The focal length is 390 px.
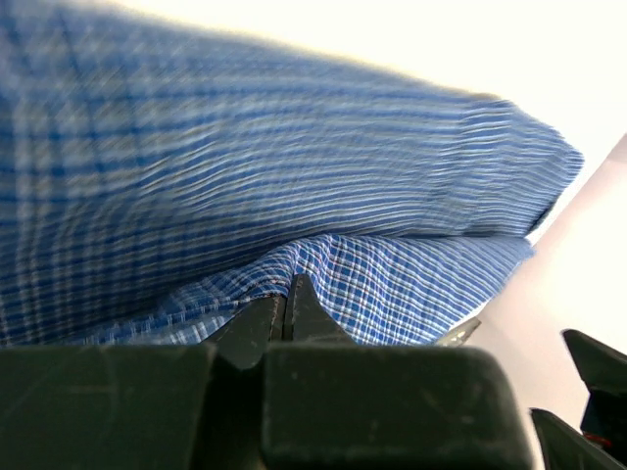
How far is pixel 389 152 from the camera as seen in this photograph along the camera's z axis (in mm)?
178

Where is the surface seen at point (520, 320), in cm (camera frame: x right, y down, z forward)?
(43.0, 16.4, 76.5)

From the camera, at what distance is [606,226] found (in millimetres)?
642

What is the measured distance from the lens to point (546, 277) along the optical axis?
717 mm

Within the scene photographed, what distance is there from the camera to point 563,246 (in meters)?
0.689

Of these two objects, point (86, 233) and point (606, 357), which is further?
point (606, 357)

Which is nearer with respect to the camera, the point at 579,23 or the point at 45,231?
the point at 45,231

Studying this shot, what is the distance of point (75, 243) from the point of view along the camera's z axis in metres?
0.110

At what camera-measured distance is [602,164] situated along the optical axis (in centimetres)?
63.1

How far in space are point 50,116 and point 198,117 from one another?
3.6cm

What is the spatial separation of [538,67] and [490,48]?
73 mm

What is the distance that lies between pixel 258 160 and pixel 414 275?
123 millimetres

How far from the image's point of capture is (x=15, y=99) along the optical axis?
79 mm

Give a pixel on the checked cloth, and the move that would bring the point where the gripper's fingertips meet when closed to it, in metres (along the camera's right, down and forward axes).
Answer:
(412, 279), offset (0.065, 0.006, 0.066)

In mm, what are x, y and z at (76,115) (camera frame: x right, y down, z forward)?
(-53, -29, 88)

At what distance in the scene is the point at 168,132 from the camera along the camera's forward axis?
0.104m

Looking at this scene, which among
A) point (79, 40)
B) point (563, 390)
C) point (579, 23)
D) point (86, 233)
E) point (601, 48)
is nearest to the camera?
point (79, 40)

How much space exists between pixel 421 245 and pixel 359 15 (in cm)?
13.7
